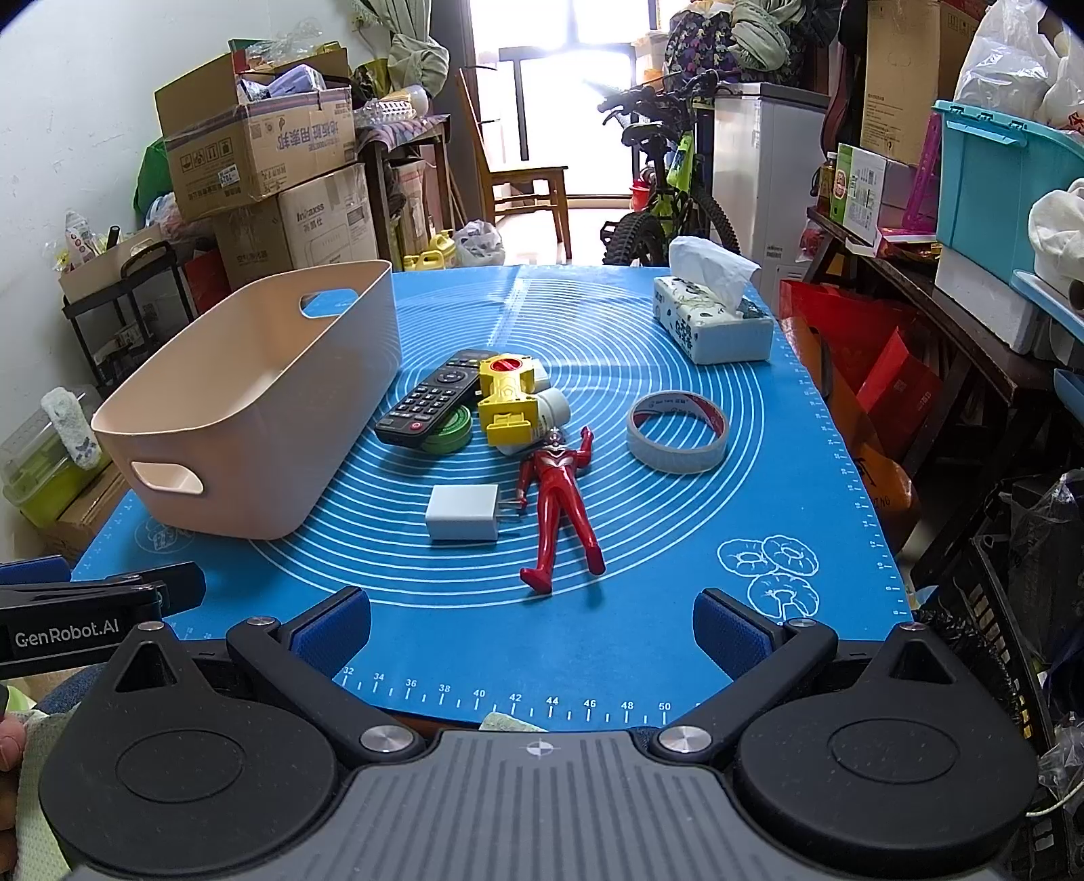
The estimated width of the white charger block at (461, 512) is 47 mm.
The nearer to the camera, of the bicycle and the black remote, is the black remote.
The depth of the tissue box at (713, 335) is 460 mm.
